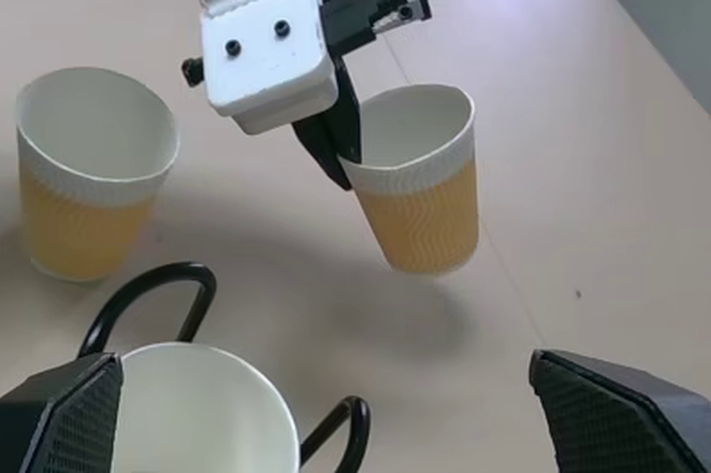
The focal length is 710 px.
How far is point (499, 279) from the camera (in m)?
0.473
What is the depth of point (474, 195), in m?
0.373
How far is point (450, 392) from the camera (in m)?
0.403
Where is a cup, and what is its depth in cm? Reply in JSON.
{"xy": [99, 139], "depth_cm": 33.8}
